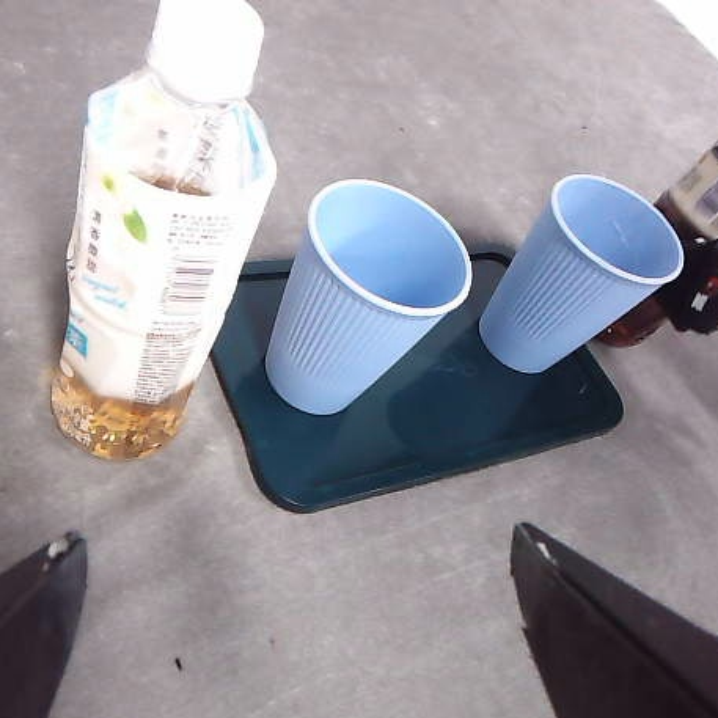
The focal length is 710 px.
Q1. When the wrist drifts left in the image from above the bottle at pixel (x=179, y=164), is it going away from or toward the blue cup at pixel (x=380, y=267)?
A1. away from

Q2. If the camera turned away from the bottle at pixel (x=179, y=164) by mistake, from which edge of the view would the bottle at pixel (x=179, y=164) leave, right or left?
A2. left

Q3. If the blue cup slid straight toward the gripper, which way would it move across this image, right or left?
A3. left

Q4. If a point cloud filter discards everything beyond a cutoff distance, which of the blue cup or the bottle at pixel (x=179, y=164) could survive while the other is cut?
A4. the bottle

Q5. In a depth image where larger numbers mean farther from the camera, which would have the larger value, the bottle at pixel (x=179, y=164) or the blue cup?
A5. the blue cup

